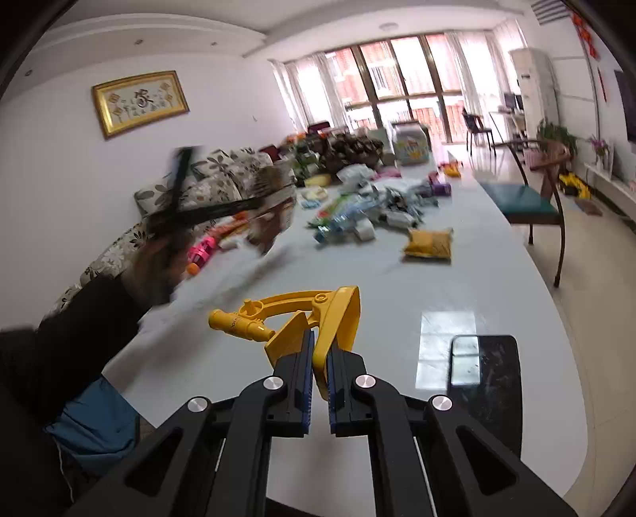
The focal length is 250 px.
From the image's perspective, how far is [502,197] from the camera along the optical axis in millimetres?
920

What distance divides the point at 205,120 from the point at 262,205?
2.45 m

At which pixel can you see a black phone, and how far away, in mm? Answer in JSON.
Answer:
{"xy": [486, 370], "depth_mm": 154}

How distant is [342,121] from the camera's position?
3871mm

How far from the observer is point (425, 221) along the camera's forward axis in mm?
374

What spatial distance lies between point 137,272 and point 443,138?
496.3cm

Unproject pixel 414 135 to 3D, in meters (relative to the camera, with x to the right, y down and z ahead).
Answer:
(0.291, -0.433, 0.624)

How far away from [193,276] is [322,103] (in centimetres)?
455.7

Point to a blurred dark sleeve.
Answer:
[91, 330]

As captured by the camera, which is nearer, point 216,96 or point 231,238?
point 231,238

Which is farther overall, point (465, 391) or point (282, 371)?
point (465, 391)

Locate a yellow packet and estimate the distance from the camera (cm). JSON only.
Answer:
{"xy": [429, 243], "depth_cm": 30.0}

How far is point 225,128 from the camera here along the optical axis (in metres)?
2.23

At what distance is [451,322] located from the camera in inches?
8.28

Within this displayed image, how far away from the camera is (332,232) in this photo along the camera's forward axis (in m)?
0.40

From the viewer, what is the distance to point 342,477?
0.13 m

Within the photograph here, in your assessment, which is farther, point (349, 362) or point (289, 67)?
point (289, 67)

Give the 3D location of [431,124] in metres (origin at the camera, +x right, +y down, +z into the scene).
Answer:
(2.071, -2.823, 3.553)

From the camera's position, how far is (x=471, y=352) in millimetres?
173

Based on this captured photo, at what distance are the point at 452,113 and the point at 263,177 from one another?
475.3cm
